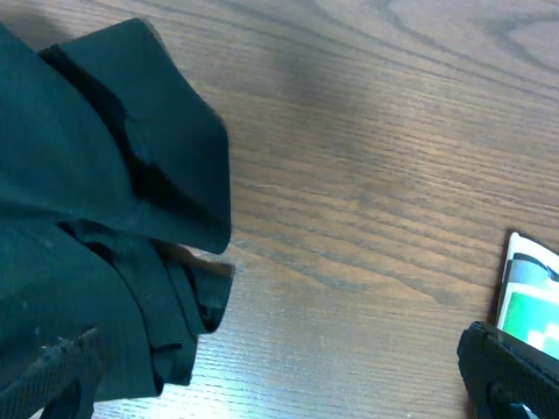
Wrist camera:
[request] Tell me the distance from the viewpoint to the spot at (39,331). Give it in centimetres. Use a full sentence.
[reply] The camera is separated from the spot at (39,331) by 24.7 centimeters.
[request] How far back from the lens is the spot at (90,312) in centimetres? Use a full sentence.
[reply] Relative to the camera, the spot at (90,312) sits at a depth of 24.1 centimeters.
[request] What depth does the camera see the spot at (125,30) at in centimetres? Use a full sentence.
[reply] The spot at (125,30) sits 29.0 centimeters from the camera.
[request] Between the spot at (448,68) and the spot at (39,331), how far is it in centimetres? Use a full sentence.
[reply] The vector from the spot at (39,331) to the spot at (448,68) has a length of 37.6 centimeters.
